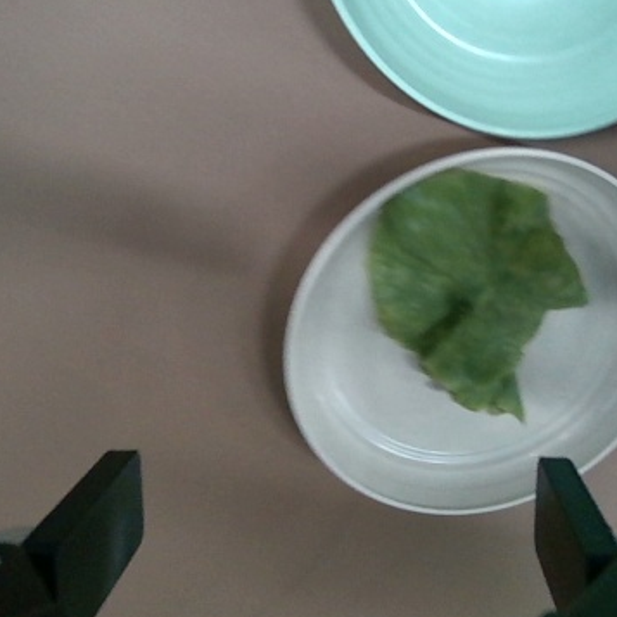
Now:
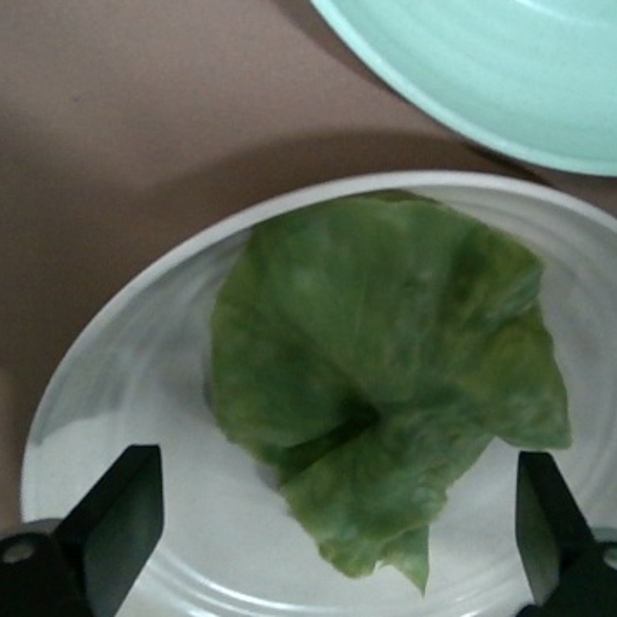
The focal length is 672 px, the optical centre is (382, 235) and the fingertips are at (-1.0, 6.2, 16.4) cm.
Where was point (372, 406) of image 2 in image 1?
[465, 297]
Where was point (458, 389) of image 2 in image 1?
[512, 273]
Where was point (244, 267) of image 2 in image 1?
[379, 227]
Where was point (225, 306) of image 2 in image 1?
[372, 254]
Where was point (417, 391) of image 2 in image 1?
[488, 277]
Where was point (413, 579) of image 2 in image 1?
[515, 414]
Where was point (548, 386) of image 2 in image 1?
[565, 266]
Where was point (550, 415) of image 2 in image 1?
[570, 282]
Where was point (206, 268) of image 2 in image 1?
[357, 234]
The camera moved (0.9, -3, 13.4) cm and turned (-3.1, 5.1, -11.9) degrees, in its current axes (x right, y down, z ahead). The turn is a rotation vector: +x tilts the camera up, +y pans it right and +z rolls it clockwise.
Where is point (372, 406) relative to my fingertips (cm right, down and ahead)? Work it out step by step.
Match in image 1: (465, 297)
Lens distortion: small
With the camera's turn undone = (465, 297) rotated by (3.1, -5.1, 11.9) degrees = (394, 270)
Parallax in y = 270 − 406 = -136 px
Pixels from centre = 270 − 235 = 35 px
Depth = (focal length × move down − pixels from centre × move ahead) ÷ parallax = (672 × (-3) − 35 × 13.4) ÷ (-136) = (-2016 − 469) ÷ (-136) = -2485 ÷ (-136) = 18.3 cm
Right of the camera = (x − centre x) × depth ÷ focal length = (372 − 382) × 18.3 ÷ 672 = -0.3 cm
Down from the camera = (y − centre y) × depth ÷ focal length = (406 − 235) × 18.3 ÷ 672 = 4.7 cm
Offset = (right, down, depth) − fingertips = (-0.3, 4.7, 18.3) − (-1.0, 6.2, 16.4) = (0.7, -1.5, 1.9) cm
Would the fingertips close on that exact spot? no
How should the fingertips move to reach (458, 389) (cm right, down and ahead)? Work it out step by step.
Match in image 1: (512, 273)
Lens distortion: small
With the camera's turn undone = (512, 273) rotated by (3.1, -5.1, 11.9) degrees = (444, 256)
Parallax in y = 256 − 389 = -133 px
Pixels from centre = 256 − 235 = 21 px
Depth = (focal length × move down − pixels from centre × move ahead) ÷ parallax = (672 × (-3) − 21 × 13.4) ÷ (-133) = (-2016 − 281.4) ÷ (-133) = -2297.4 ÷ (-133) = 17.3 cm
Right of the camera = (x − centre x) × depth ÷ focal length = (458 − 382) × 17.3 ÷ 672 = 2.0 cm
Down from the camera = (y − centre y) × depth ÷ focal length = (389 − 235) × 17.3 ÷ 672 = 4.0 cm
Offset = (right, down, depth) − fingertips = (2.0, 4.0, 17.3) − (-1.0, 6.2, 16.4) = (3.0, -2.2, 0.9) cm
Would the fingertips close on that exact spot? no
